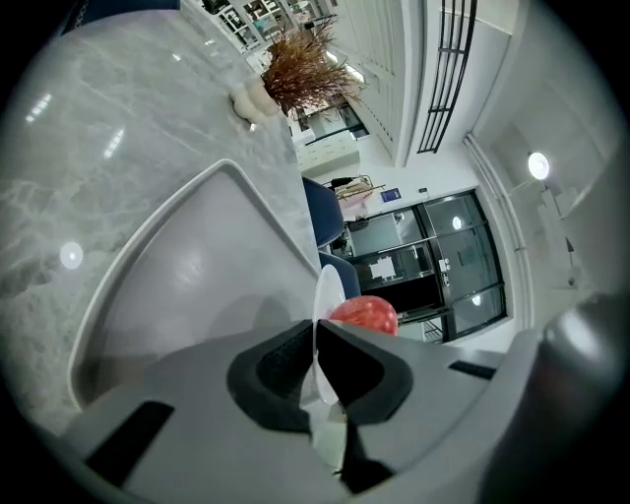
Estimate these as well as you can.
Operator: How far is it from the spot at (286, 318) over to the spot at (289, 170)? Give it in metres. Just the number.
Robot: 0.43
Operator: From the camera, how far is the spot at (403, 218)? Give it in metres. Just the number.
Robot: 3.40
Operator: Which object, the spot at (289, 170) or the spot at (236, 207), has more distance to the camera?
Robot: spot at (289, 170)
